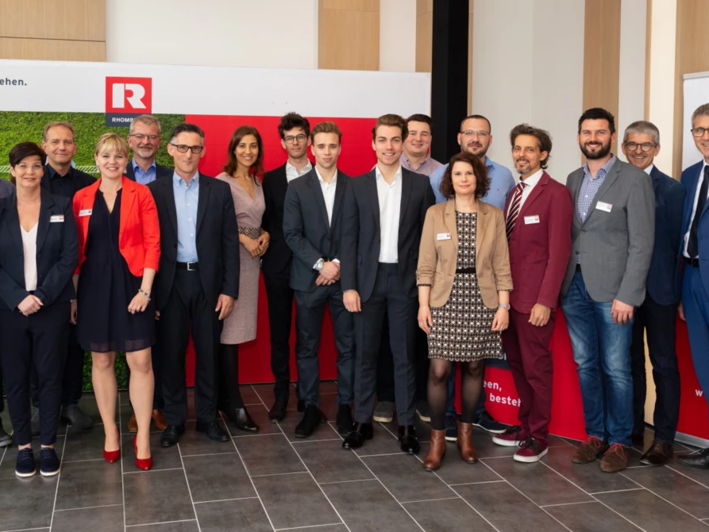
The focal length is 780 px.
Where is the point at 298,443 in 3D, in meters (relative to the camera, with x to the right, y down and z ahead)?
(-0.31, 0.99, 4.32)

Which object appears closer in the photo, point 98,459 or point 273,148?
point 98,459

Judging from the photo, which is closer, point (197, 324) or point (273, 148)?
point (197, 324)

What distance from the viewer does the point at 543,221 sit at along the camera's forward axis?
12.9 feet

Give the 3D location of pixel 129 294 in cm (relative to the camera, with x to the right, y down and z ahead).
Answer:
(-112, 14, 380)

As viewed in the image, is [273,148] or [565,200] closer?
[565,200]

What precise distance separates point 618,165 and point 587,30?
4.08 metres

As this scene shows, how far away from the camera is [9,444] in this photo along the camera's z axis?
4177 mm

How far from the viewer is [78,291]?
377 cm

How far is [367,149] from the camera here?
19.2ft

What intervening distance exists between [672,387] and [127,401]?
341cm

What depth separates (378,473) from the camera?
3.85 metres

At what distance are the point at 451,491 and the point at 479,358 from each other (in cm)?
68

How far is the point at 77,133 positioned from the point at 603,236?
11.5ft

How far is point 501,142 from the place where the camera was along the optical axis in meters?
7.46

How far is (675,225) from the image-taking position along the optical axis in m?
4.03

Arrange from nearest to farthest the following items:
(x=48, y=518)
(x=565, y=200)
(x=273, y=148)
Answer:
(x=48, y=518)
(x=565, y=200)
(x=273, y=148)

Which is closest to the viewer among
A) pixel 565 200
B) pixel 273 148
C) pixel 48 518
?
pixel 48 518

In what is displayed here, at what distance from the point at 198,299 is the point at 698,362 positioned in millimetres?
2591

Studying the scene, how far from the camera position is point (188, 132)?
4066 mm

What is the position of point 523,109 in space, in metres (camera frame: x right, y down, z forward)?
(1.61, -1.50, 7.50)

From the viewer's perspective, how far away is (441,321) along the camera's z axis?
3868 millimetres

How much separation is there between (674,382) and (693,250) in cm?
72
